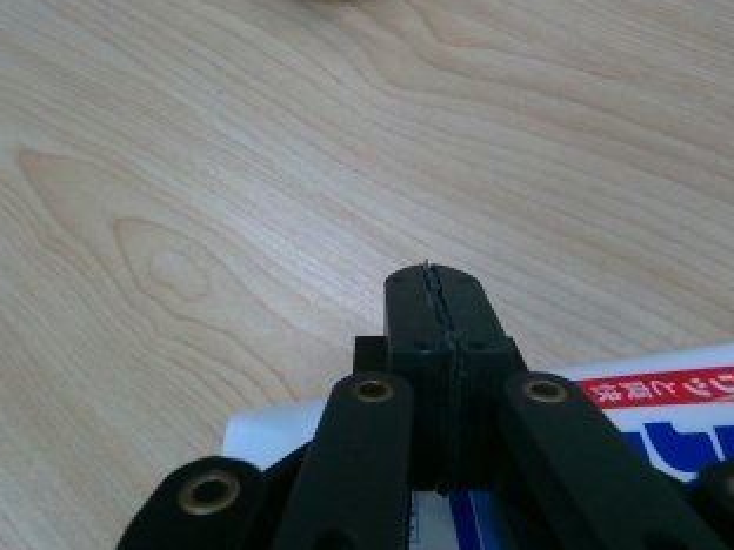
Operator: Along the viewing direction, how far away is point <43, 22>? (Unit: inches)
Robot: 8.7
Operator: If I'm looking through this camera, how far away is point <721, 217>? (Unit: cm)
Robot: 13.6
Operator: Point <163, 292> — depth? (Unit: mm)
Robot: 156
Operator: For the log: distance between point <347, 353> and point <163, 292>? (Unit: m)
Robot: 0.061
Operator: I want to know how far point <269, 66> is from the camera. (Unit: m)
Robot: 0.188
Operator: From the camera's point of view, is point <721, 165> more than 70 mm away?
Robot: yes
